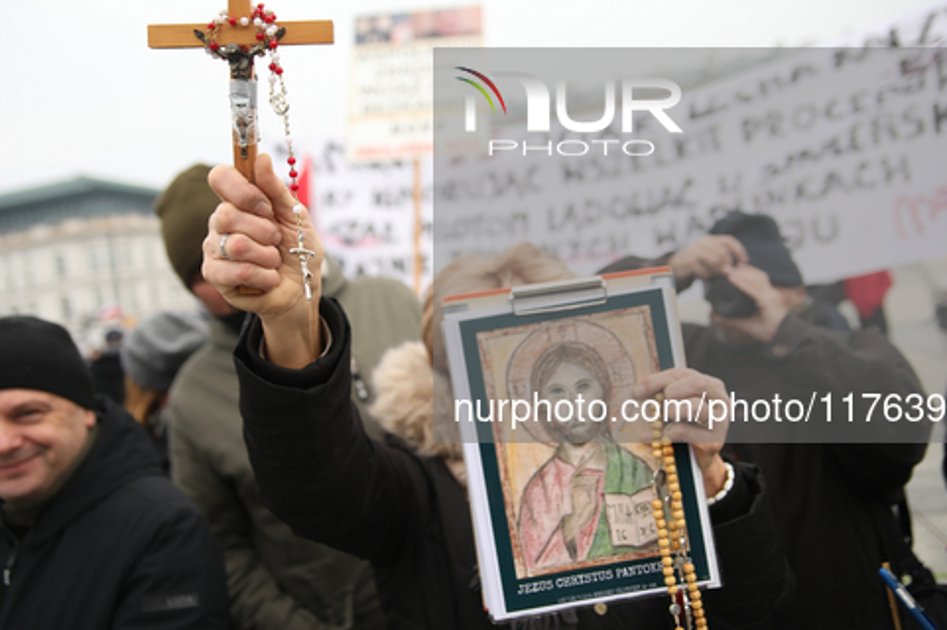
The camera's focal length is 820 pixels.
the religious icon at [573, 441], width
Round it. Spell it out.
Twenty-one centimetres.
The knit beanie hat at [18, 361] to the crucifix held aloft at [243, 54], how far? Round it. Spell it out.
Sixty-eight centimetres.
Looking at this picture, how long is the religious icon at [573, 441]? Round it. Spell it out.
Twenty-nine centimetres.
Range to the knit beanie hat at [18, 361]? Round it. Spell it out.
One hundred thirteen centimetres.
For this image, determine the depth of the crucifix held aloft at [243, 54]. Round it. Spell it out.
Seventy-one centimetres.
